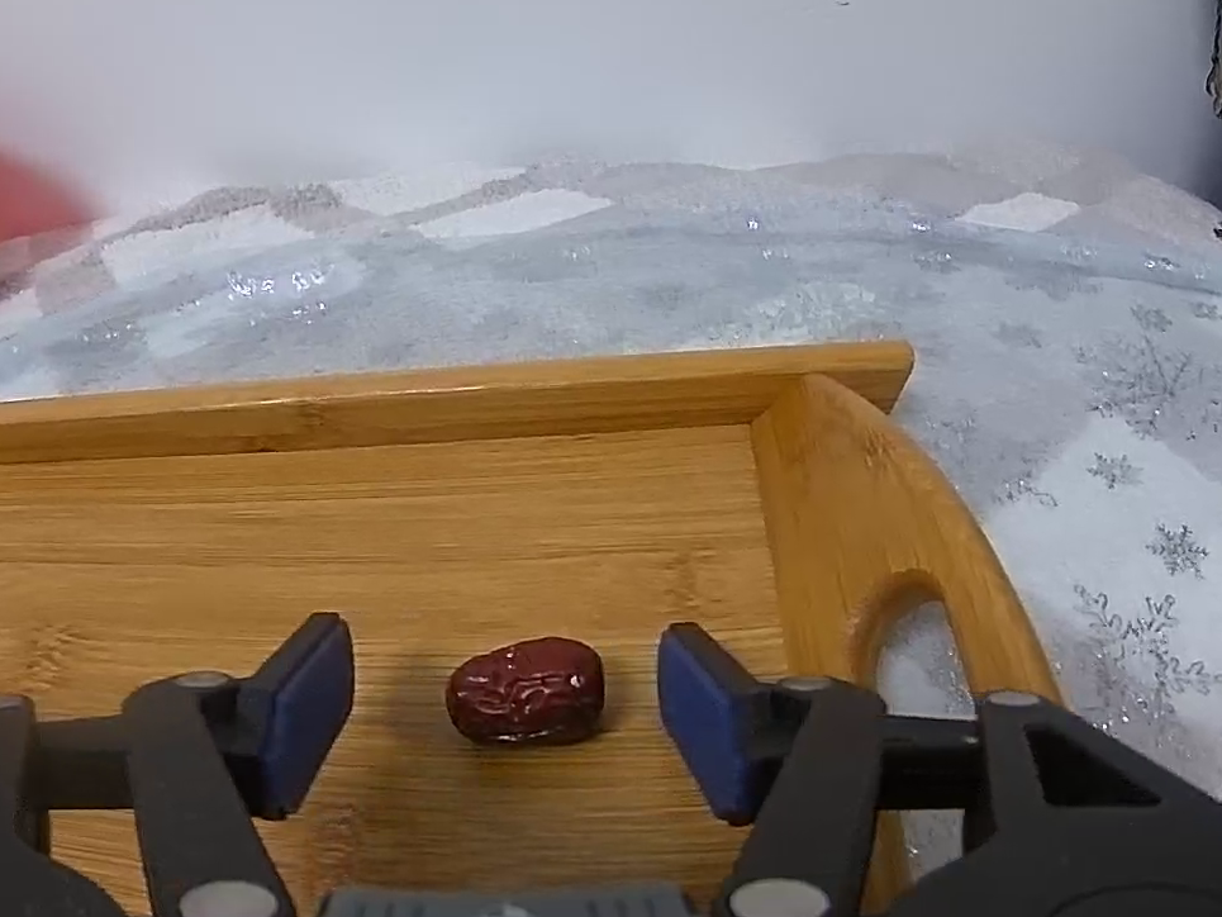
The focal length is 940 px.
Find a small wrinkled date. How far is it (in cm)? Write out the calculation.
Position in the image: (523, 690)
Endpoints: (444, 696), (605, 689)
Size in the image = sqrt((605 - 444)^2 + (696 - 689)^2) = 161 px
True size: about 2.9 cm
Distance from the camera = focal length * true size / size in the image = 940 * 2.9 / 161 = 16.9 cm
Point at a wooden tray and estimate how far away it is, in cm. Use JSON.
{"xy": [317, 542], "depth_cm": 22.1}
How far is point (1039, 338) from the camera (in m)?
0.274
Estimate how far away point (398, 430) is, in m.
0.247
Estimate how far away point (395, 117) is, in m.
0.512
